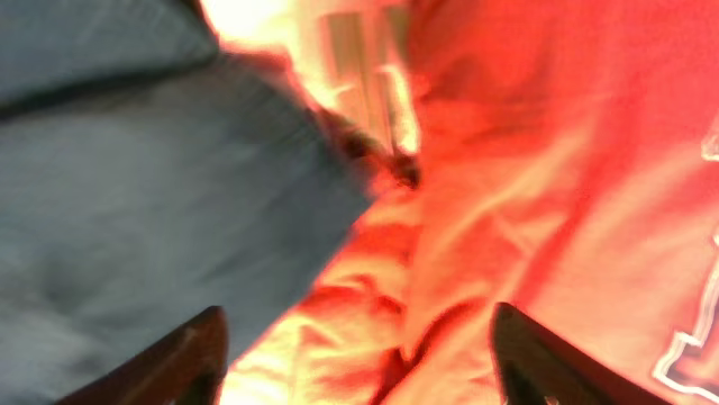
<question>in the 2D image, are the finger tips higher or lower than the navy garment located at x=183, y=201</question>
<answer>Lower.</answer>
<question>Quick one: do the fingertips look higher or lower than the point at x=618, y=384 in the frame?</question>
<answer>Higher.</answer>
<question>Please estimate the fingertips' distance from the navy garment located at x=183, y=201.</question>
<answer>Around 146 millimeters.</answer>
